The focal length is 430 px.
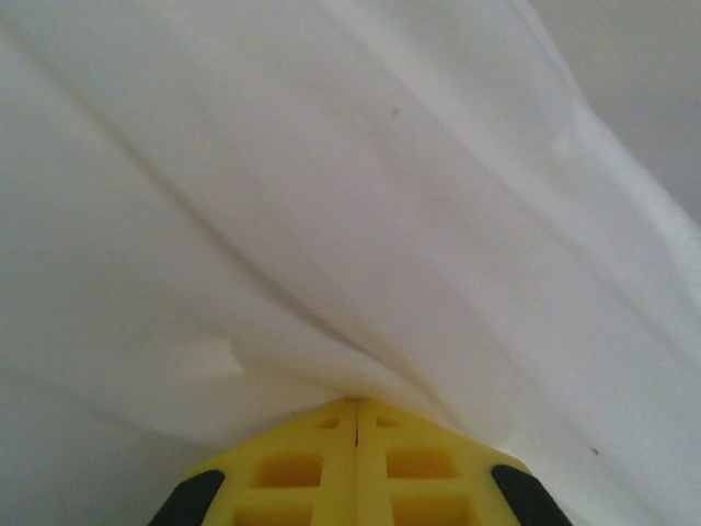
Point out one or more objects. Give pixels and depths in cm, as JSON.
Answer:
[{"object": "shirt", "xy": [330, 197], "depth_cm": 9.5}]

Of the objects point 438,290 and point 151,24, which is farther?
point 438,290

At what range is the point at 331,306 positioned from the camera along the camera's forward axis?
3.72 inches

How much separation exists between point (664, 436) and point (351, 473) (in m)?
0.12

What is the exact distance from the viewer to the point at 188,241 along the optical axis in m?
0.09

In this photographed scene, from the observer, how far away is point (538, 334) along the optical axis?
117mm

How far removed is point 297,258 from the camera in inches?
3.62

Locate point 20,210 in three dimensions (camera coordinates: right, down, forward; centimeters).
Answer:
(-5.7, -0.9, 7.4)

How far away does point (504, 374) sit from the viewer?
112 millimetres

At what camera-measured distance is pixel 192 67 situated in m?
0.09

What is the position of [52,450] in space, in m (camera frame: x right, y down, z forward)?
(-0.050, 0.031, 0.071)

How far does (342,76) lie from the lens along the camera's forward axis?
9.8 cm

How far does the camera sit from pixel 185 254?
85mm

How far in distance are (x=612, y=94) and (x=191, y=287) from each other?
142 mm

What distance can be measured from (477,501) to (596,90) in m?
0.13

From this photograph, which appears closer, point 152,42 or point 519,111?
point 152,42

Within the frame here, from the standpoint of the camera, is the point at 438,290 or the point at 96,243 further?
the point at 438,290

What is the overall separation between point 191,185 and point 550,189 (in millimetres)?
95
